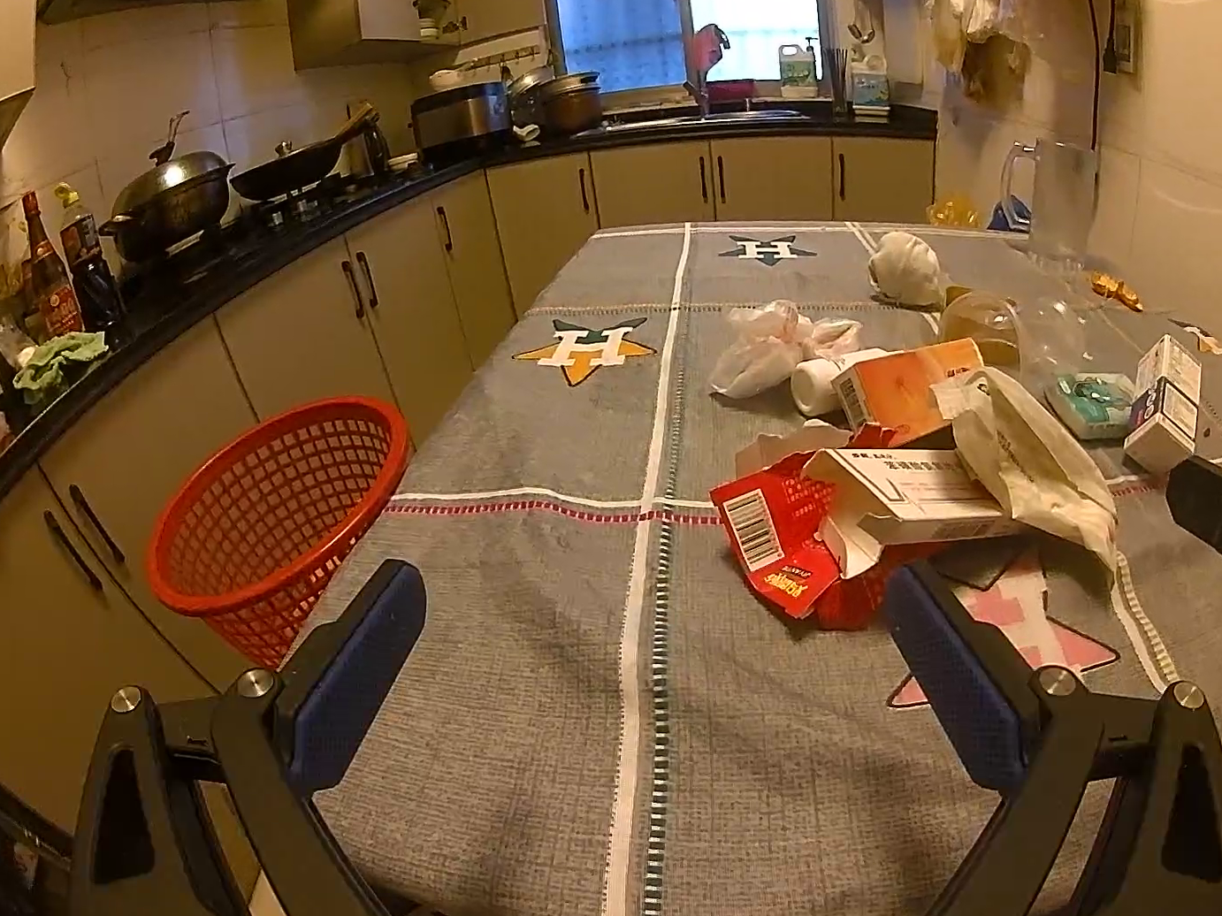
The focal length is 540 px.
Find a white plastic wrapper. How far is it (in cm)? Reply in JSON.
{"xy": [775, 334], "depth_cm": 29.4}
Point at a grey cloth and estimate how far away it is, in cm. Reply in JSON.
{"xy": [692, 777], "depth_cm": 13.7}
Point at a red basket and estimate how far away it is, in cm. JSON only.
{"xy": [255, 534], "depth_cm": 33.3}
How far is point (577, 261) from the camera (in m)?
0.579
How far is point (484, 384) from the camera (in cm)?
35.4
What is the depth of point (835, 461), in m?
0.192
